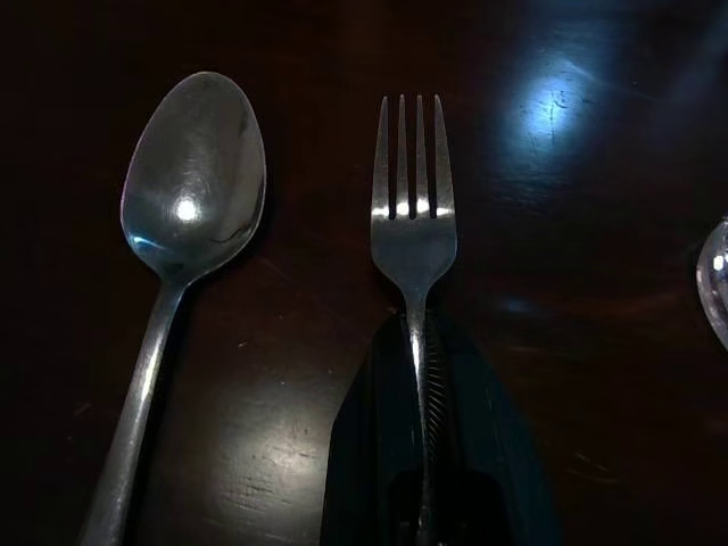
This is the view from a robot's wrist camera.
(1) Compute the depth of the spot at pixel (x=172, y=254) in camera coordinates. [inches] Answer in a sentence.
Solution: The z-distance from the camera to the spot at pixel (x=172, y=254) is 4.8 inches.
(2) How much distance separates the camera from the spot at pixel (x=68, y=248), in inches? Answer in a sentence.
Solution: From where the picture was taken, the spot at pixel (x=68, y=248) is about 4.8 inches away.
(3) Compute the depth of the spot at pixel (x=488, y=47) in camera coordinates. [inches] Answer in a sentence.
Solution: Along the camera's viewing axis, the spot at pixel (x=488, y=47) is 6.7 inches out.
(4) what depth is the spot at pixel (x=191, y=346) at
[inches] Answer in a sentence.
Solution: The camera depth at the spot at pixel (x=191, y=346) is 4.4 inches.
